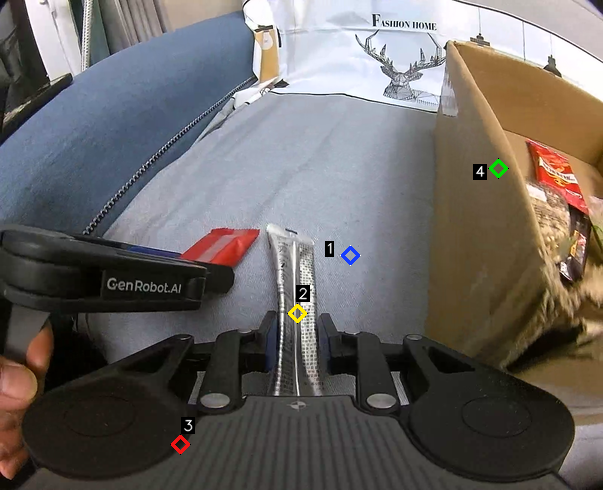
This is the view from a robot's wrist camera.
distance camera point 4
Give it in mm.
81 millimeters
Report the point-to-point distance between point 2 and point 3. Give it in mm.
112 millimeters
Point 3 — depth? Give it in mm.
41 millimeters
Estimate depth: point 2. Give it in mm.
151 millimeters
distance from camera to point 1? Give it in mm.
211 millimeters
